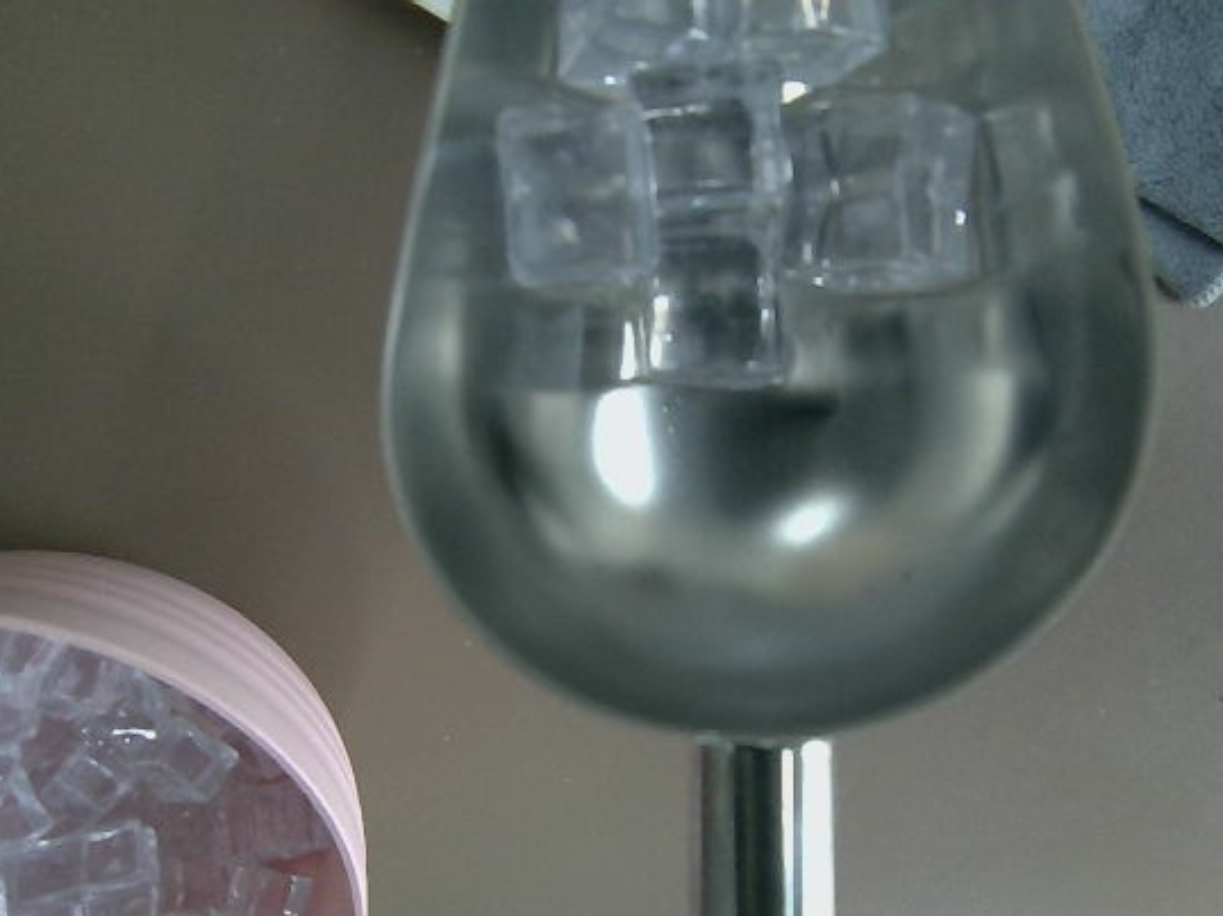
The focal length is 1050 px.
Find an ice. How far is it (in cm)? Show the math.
Pixel: (573, 160)
Opposite edges: (570, 105), (586, 284)
Size in the image = √((586 - 570)² + (284 - 105)²) = 180 px
Real size ≈ 1.8 cm
Distance from the camera = focal length · real size / size in the image = 1050 · 1.8 / 180 = 10.5 cm
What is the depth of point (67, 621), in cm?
26.1
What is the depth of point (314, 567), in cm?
35.8
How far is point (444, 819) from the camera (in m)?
0.414
